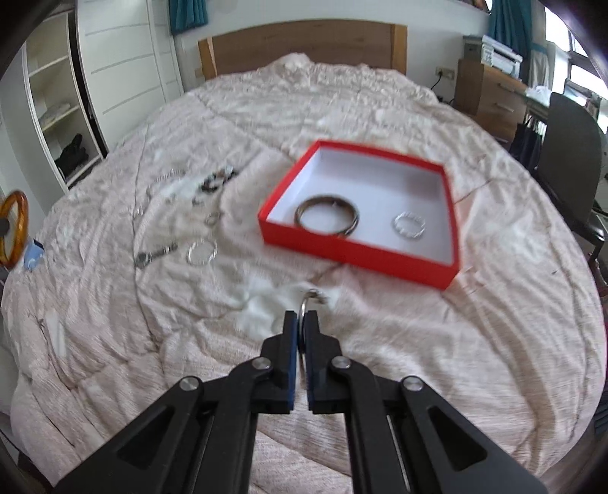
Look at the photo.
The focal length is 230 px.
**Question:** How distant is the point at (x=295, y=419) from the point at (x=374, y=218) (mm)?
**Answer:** Around 230 millimeters, point to point.

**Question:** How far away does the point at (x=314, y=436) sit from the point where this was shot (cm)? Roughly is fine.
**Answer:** 12 centimeters, roughly.

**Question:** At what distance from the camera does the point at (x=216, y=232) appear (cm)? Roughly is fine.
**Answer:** 27 centimeters or so.

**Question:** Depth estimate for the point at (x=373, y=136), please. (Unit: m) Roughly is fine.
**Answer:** Roughly 0.40 meters.

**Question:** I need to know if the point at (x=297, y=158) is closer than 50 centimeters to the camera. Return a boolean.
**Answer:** True

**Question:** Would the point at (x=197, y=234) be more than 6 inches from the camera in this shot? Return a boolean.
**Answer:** True

